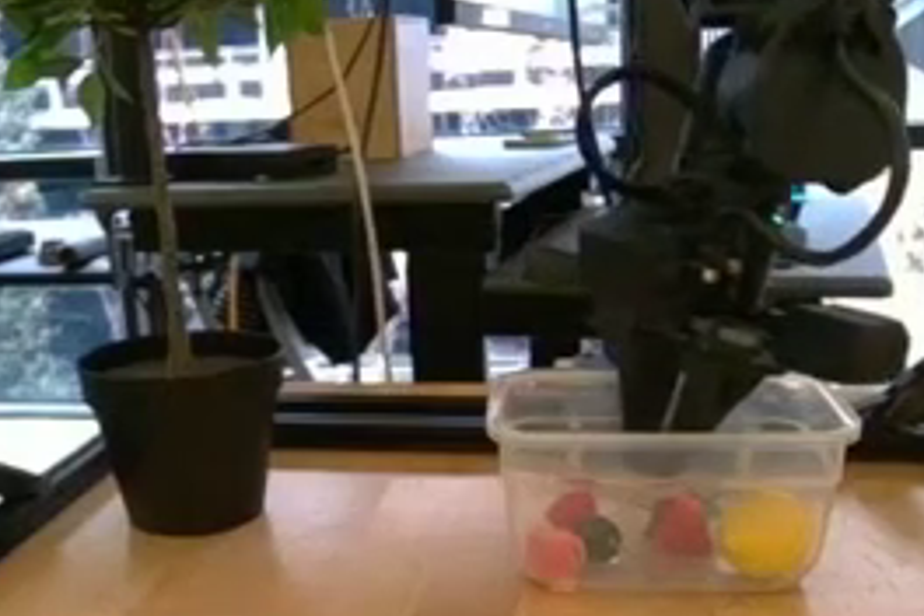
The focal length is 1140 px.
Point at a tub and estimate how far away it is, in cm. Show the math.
Position in the image: (673, 484)
Endpoints: (502, 477), (841, 477)
Size in pixels = 841 - 502 = 339 px
Actual size ~ 15.5 cm
Depth = focal length * actual size / size in pixels = 1140 * 15.5 / 339 = 52.1 cm
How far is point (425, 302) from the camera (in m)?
1.091
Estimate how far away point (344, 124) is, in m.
1.138
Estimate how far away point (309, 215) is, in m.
1.093
